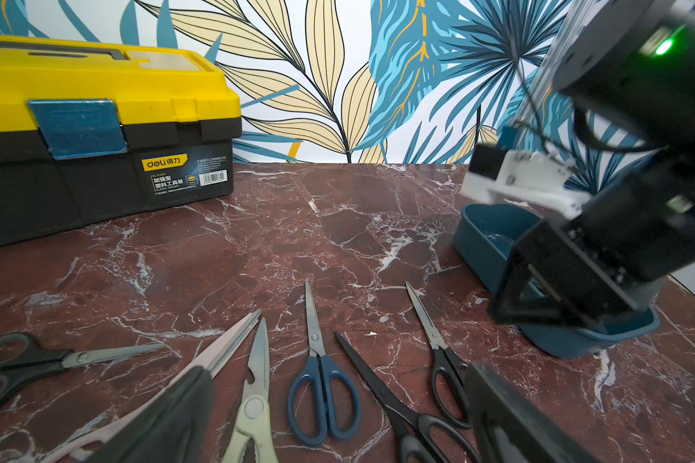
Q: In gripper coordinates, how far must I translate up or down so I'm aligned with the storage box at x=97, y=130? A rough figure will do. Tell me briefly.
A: Move 0.04 m up.
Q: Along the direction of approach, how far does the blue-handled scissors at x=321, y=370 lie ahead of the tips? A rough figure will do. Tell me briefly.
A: It's 0.11 m.
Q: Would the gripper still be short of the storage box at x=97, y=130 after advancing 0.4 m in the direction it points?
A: no
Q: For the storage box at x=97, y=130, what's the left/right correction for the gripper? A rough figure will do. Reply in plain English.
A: 0.26 m to the left to line up with the storage box at x=97, y=130.
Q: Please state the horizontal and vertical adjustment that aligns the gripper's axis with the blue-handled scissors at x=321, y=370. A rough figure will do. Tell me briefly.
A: Shift 0.02 m to the left and 0.15 m down.
